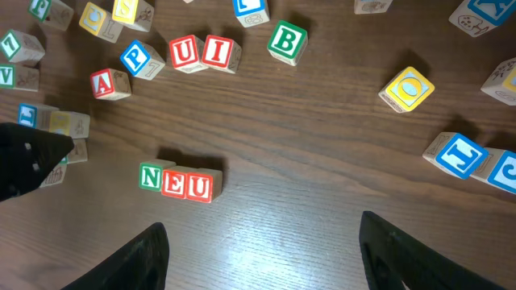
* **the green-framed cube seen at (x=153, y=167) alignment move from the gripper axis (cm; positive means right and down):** -11.6, 7.6
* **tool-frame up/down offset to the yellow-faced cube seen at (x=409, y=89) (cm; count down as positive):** -2.0
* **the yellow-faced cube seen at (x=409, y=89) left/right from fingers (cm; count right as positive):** 13.4
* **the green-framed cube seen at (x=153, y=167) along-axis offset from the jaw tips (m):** 0.184
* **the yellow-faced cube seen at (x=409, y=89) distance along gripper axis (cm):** 15.7
